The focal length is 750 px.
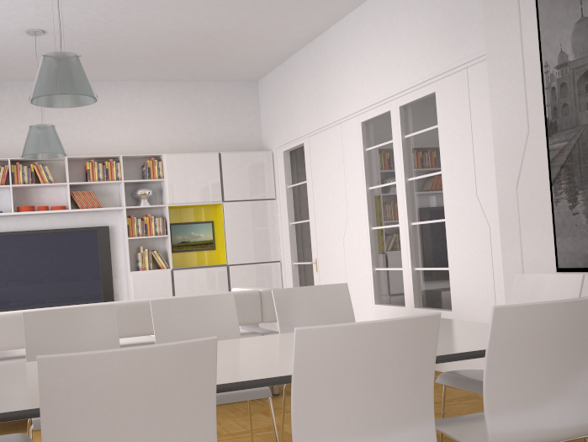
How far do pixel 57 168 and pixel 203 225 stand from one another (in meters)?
2.01

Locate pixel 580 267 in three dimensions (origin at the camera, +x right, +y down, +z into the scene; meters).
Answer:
(1.74, 0.28, 4.66)

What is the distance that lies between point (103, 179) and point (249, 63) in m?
2.32

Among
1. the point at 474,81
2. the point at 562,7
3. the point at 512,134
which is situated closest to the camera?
the point at 562,7

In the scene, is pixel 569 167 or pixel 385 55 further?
pixel 385 55

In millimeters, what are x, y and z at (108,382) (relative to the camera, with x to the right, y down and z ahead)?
(-479, 416, 1884)

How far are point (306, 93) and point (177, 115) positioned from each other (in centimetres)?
202

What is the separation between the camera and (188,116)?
32.8 ft

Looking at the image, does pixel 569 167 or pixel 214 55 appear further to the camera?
pixel 214 55

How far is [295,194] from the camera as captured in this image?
983cm

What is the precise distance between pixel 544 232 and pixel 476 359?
4.82ft

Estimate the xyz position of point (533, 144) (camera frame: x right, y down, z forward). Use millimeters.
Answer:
(1571, -501, 5026)

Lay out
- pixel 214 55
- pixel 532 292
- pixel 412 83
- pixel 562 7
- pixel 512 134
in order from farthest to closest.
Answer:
pixel 214 55 → pixel 412 83 → pixel 512 134 → pixel 562 7 → pixel 532 292

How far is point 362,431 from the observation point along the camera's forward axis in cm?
221

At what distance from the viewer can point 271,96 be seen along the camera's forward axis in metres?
9.94

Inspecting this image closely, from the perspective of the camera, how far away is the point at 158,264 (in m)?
9.47

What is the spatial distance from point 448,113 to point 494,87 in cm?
83

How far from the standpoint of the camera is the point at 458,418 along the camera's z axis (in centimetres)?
278

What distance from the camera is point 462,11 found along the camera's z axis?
19.5 feet

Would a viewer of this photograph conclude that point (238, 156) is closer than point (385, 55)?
No

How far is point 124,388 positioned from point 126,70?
25.5ft

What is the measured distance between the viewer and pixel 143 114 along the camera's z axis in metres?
9.76

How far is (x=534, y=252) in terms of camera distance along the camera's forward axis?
5.06 meters
